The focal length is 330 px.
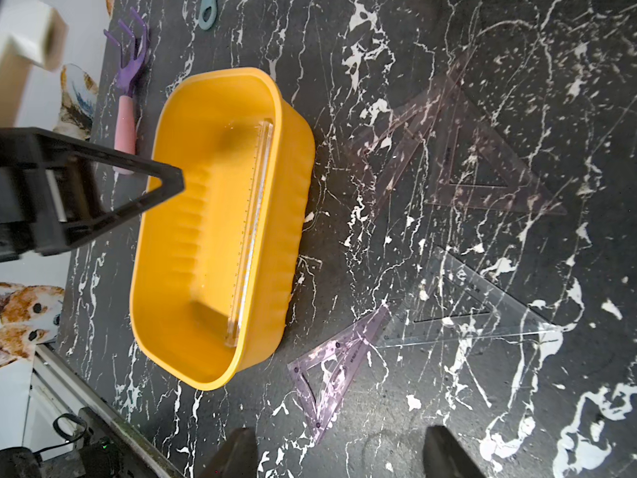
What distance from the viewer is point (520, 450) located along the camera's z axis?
19.3 centimetres

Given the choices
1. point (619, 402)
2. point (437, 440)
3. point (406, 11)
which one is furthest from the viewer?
point (406, 11)

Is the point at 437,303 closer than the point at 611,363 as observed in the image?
No

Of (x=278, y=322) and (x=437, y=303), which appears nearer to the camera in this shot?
(x=437, y=303)

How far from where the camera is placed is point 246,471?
83 millimetres

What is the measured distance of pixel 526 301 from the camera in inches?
7.90

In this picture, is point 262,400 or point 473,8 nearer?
point 473,8

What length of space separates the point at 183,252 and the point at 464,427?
0.320 metres

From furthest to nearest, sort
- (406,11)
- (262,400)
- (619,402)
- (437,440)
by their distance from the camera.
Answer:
(262,400), (406,11), (619,402), (437,440)

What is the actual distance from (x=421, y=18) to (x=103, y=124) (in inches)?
21.05

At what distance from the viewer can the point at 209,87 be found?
0.327 m

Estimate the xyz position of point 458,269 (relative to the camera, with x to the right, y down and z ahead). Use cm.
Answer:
(10.1, 2.1, 22.8)

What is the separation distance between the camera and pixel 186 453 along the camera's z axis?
1.245 ft

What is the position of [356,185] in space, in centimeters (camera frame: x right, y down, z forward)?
(3.4, -4.3, 28.6)

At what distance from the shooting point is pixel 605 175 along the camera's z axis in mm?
185

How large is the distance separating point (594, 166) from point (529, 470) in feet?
0.590

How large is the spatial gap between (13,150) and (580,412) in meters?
0.362

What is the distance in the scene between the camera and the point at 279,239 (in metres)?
0.279

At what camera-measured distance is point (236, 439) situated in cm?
8.5

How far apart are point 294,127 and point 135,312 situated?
0.778 feet

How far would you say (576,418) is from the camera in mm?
179

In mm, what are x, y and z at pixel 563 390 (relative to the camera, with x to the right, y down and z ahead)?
(149, 86, 184)

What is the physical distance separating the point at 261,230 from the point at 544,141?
8.06 inches
